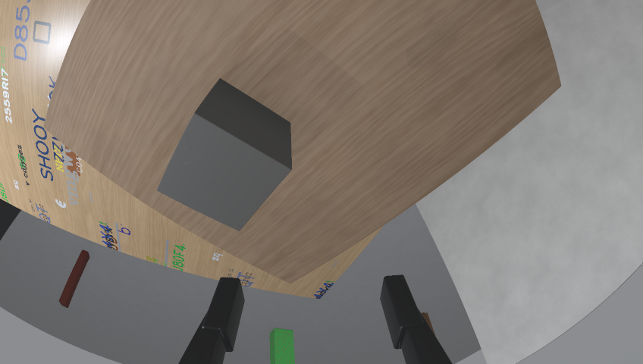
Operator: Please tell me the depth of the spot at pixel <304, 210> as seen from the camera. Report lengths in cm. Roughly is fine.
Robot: around 26 centimeters
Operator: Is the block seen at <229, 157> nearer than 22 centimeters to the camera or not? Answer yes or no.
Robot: yes
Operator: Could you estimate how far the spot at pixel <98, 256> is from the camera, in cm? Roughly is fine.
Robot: around 124 centimeters
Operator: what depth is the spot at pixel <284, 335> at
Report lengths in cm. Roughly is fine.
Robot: around 184 centimeters
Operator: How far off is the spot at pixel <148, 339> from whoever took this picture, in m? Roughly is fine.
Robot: around 2.01 meters
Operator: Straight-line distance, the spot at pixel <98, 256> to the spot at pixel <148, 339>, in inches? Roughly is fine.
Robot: around 53 inches
